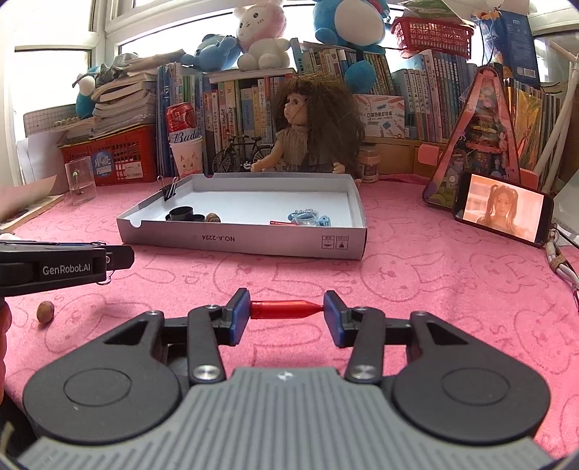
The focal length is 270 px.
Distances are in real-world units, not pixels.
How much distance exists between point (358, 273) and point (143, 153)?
60.6 cm

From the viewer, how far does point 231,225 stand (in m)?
0.27

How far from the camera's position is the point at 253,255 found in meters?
0.28

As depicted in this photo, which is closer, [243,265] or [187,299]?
[187,299]

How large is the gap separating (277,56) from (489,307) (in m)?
0.64

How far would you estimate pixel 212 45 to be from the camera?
0.55m

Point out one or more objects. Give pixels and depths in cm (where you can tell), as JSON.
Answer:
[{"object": "loose brown nut", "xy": [45, 311]}, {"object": "phone", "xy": [503, 208], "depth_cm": 30.1}, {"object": "tray", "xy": [253, 244], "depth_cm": 27.7}]

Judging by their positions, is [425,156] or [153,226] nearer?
[153,226]

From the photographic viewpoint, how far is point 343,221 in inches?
13.94

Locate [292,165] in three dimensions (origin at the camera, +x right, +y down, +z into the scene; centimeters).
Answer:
(1.2, -12.9, 52.6)

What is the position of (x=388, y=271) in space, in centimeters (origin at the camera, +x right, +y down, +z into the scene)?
(9.9, 4.0, 24.8)

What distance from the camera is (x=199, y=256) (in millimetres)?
279

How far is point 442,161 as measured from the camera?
0.37 metres

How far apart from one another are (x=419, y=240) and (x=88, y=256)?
32.7 cm

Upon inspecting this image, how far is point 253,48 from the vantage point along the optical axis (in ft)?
1.89

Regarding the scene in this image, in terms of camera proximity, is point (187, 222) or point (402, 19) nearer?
point (187, 222)

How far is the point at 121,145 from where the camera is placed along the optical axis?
1.965ft

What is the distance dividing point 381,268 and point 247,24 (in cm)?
68.7
